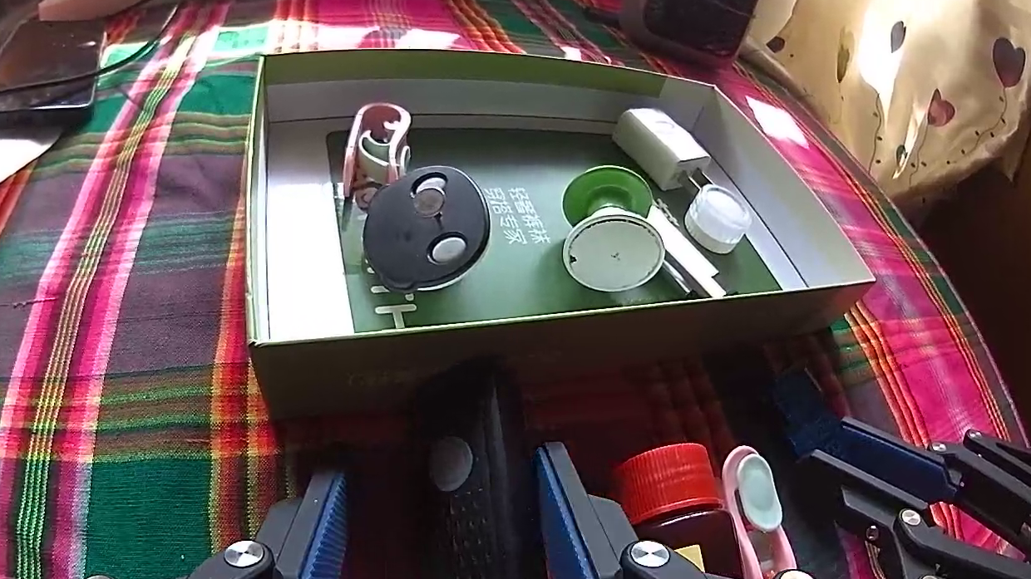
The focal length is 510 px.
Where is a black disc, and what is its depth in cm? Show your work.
Location: (425, 230)
Edge pixels: (369, 262), (482, 196)
Size in pixels = sqrt((482 - 369)**2 + (262 - 196)**2) = 131 px
True size ~ 4.1 cm
Depth = focal length * true size / size in pixels = 510 * 4.1 / 131 = 16.0 cm
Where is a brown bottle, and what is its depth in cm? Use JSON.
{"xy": [670, 493], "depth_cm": 10.8}
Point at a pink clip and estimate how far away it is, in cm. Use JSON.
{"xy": [383, 121], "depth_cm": 19.5}
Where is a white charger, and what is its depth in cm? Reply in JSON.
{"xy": [647, 136], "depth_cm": 21.6}
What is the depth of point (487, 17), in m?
0.34
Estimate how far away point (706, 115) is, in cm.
25.1
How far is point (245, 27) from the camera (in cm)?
27.6
